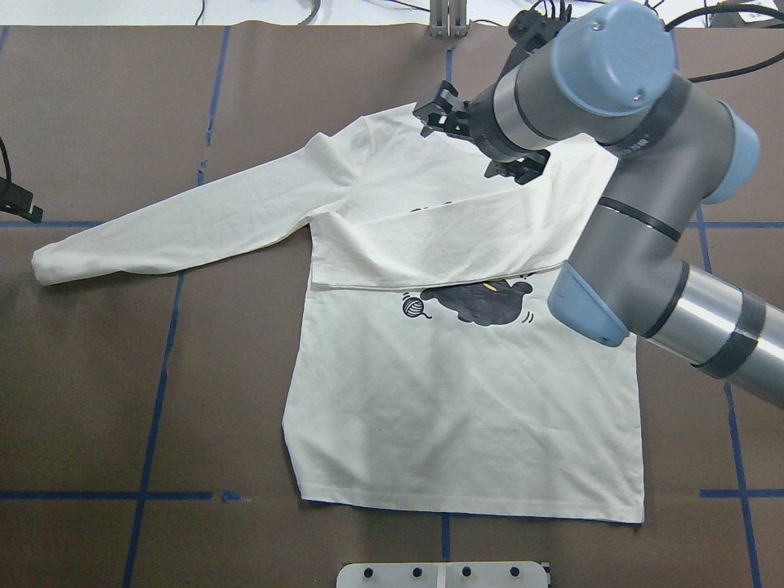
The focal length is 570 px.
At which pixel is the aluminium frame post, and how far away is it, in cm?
(447, 18), 99.0 cm
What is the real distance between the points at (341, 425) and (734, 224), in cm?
67.2
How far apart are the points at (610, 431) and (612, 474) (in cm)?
5.7
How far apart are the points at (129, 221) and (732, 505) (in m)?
0.974
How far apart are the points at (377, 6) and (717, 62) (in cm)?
68.6
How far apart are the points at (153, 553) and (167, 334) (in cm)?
29.2
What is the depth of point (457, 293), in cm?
85.6
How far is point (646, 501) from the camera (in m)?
0.753
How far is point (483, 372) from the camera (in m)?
0.816
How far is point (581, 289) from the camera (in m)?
0.470
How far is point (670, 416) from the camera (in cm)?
79.6
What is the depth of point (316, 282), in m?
0.857
